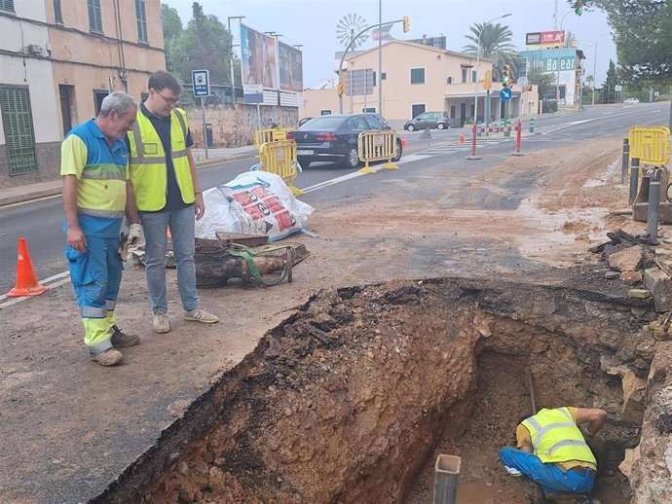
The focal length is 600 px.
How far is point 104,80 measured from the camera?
65.2 feet

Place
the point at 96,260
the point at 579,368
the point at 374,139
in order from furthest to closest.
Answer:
the point at 374,139
the point at 579,368
the point at 96,260

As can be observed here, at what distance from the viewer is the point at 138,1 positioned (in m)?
21.8

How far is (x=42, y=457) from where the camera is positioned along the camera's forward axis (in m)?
3.11

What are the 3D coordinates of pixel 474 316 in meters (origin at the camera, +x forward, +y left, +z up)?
(5.89, -1.35, -0.63)

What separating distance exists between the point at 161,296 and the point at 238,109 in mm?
29260

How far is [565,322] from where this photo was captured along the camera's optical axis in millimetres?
5730

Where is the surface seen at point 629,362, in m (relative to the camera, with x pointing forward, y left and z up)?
(5.28, -2.57, -0.97)

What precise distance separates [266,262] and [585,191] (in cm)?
822

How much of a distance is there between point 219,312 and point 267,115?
32.3m

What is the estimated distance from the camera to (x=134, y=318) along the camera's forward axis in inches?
205

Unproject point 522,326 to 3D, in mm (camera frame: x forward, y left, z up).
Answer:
(5863, -1811, -723)

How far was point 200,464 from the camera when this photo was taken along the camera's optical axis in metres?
3.50

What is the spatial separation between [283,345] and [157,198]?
57.9 inches

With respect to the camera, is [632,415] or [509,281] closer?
[632,415]

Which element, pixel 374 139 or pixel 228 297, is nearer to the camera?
pixel 228 297

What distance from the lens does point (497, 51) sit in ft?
224

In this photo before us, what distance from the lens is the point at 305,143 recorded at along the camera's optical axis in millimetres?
16938

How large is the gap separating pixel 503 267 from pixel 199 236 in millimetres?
3525

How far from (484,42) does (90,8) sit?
57.4 metres

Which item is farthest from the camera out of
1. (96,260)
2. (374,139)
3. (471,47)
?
(471,47)

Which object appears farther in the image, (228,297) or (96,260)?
(228,297)

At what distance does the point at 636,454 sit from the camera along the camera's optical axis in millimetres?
3859
